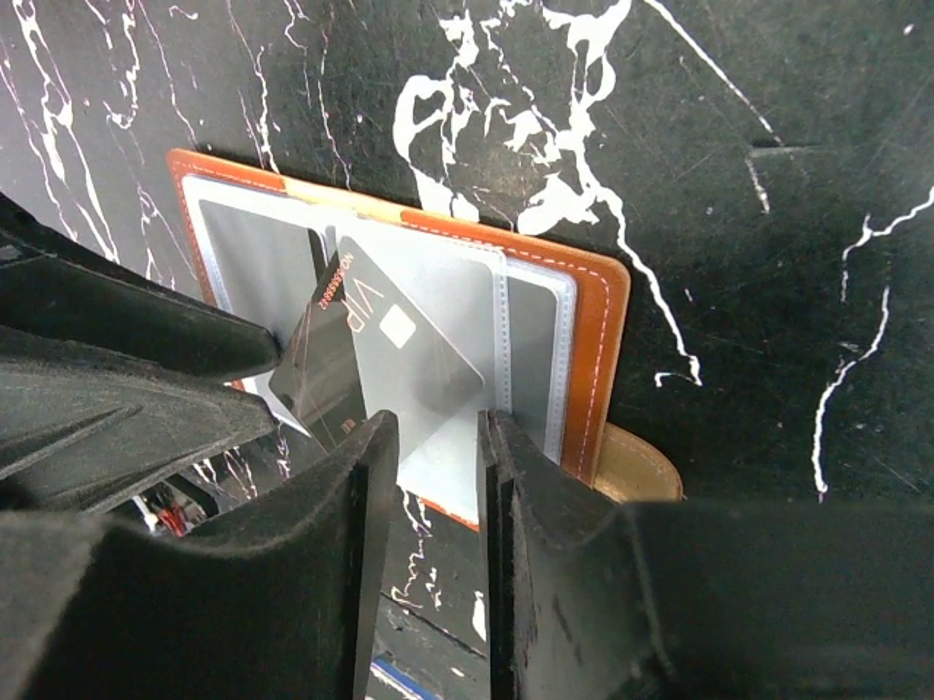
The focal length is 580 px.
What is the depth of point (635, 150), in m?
0.105
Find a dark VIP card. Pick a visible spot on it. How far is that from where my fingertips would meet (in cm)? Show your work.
Where the fingertips would meet: pixel (436, 420), depth ≈ 14.9 cm
Dark VIP card: pixel (365, 353), depth ≈ 17.0 cm
Ahead = object depth - fingertip depth = 17.0 - 14.9 = 2.1 cm
Right of the fingertips ≈ -2.2 cm
Down from the fingertips ≈ -1.7 cm
Straight-line distance = √(ahead² + right² + down²) = √(2.1² + (-2.2)² + (-1.7)²) = 3.5 cm
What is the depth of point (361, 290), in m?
0.159
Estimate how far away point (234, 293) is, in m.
0.201
